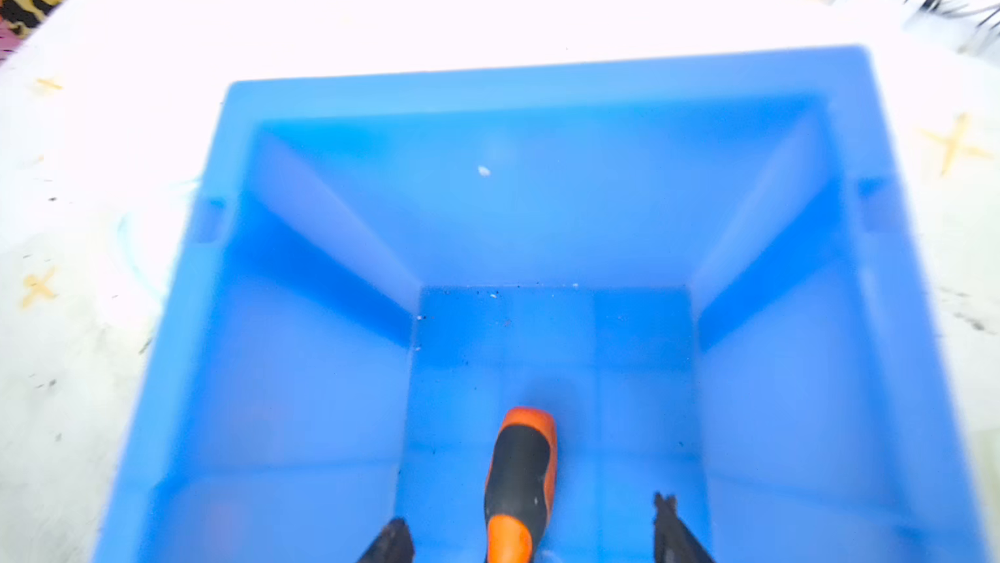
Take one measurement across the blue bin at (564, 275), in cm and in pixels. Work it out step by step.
Real span ≈ 15.1 cm
Opposite edges: (154, 354), (937, 354)
Apparent span = 937 − 154 = 783 px
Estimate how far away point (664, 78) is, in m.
0.100
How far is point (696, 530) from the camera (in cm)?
17.0
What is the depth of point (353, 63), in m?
0.256
